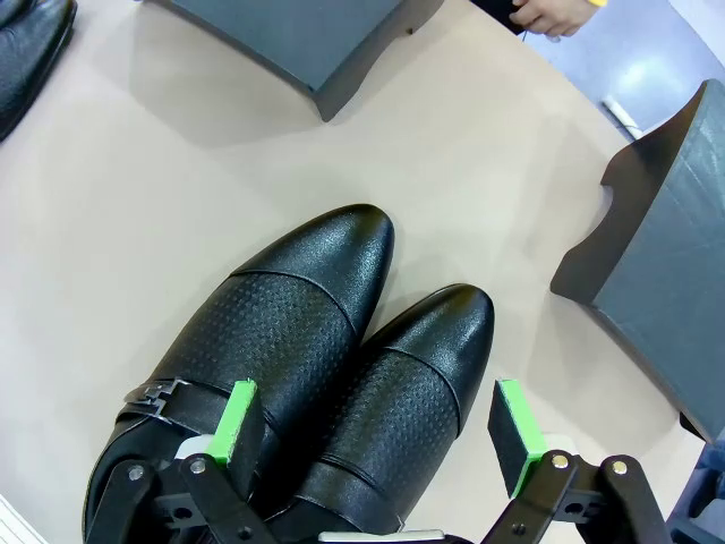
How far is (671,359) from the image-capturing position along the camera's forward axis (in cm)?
23.0

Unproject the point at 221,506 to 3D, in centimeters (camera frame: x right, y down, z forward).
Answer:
(-3.3, 5.3, 8.2)

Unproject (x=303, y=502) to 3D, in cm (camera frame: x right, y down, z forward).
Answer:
(-2.6, 9.6, 15.9)

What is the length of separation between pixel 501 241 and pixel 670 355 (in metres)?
0.153

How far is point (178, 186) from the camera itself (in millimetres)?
255

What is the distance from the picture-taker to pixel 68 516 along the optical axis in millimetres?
206

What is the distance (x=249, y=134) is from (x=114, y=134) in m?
0.105

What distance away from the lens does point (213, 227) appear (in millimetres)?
256

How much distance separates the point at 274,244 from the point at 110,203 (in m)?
0.129

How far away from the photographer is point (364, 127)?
11.13 inches

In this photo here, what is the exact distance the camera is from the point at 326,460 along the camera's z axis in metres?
0.176

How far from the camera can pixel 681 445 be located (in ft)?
0.972

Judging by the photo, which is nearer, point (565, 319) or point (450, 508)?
point (450, 508)

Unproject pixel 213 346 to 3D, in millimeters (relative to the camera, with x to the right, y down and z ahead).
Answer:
(-73, 32, 191)

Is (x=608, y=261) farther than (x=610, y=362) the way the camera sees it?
No

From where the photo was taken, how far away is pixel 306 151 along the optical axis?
0.897ft

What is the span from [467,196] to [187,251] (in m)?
0.198

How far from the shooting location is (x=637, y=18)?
49.82 inches

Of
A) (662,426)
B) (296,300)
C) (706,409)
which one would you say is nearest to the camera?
(296,300)

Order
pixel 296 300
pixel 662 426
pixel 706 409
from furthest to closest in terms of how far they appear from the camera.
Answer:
pixel 662 426, pixel 706 409, pixel 296 300

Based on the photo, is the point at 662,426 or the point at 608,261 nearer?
the point at 608,261

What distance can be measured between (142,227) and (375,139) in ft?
0.570

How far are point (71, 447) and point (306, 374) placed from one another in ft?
0.618
